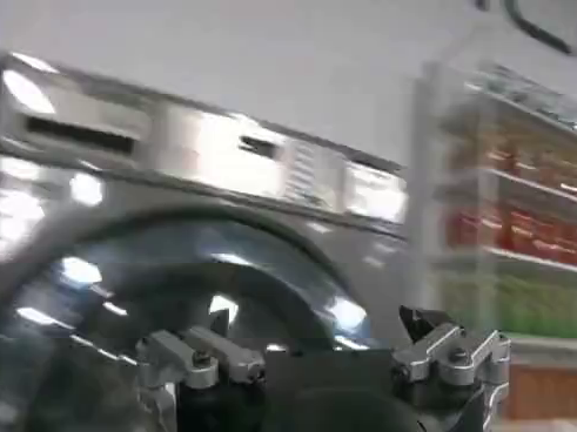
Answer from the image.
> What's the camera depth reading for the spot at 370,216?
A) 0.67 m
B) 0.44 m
A)
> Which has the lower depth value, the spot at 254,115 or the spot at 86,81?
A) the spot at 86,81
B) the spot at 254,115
A)
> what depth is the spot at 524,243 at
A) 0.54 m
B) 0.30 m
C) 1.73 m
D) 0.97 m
C)
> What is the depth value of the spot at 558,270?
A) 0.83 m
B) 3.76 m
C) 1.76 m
C)
